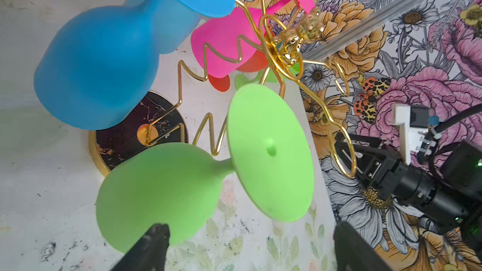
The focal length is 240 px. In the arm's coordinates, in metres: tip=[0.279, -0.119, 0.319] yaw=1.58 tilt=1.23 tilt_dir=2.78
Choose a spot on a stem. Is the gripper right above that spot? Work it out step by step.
Stem: at (224, 164)
Where the gripper would land: (53, 269)
Offset right in the image ≈ 0.021 m
Offset up in the image ≈ 0.048 m
Image right, in the arm's axes = (cos(yaw), sin(yaw)) = (cos(1.58), sin(1.58)) = (-0.009, 1.000)
Image up, in the arm's axes = (-sin(yaw), cos(yaw)) = (-1.000, -0.009)
Move = offset right × image right + offset up × image up = 0.021 × (-0.009, 1.000) + 0.048 × (-1.000, -0.009) = (-0.048, 0.021) m
Goal = tip + move = (0.279, -0.119) + (-0.048, 0.021) = (0.231, -0.098) m
Length of the move = √((-0.048)² + 0.021²) = 0.052 m
Lined up (within 0.02 m)? 0.052 ≥ 0.02, so no
